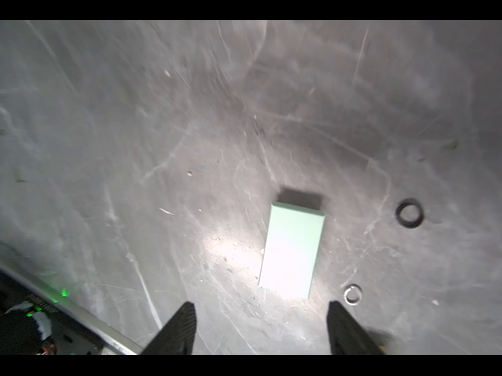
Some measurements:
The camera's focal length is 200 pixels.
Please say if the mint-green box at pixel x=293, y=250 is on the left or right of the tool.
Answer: right
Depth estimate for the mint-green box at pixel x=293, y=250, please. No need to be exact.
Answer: 195mm
